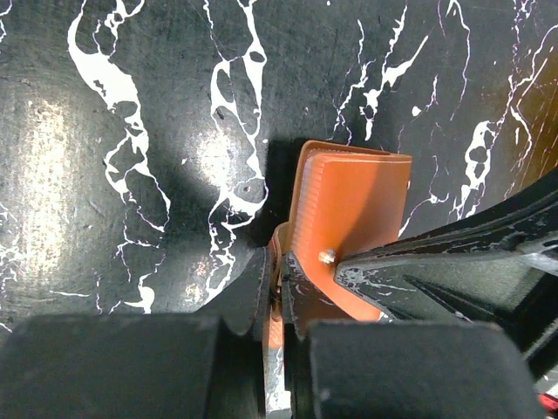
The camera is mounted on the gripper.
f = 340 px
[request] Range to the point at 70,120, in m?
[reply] 0.134 metres, roughly.
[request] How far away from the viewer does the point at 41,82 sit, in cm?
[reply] Estimated at 12.7 centimetres.
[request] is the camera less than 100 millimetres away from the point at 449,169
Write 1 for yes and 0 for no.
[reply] 0
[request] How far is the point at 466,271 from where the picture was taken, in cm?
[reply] The point at 466,271 sits about 13.3 centimetres away.
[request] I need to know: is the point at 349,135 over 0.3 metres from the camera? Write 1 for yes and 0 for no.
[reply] 0
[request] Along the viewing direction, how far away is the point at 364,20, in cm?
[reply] I'd estimate 16.7 centimetres.
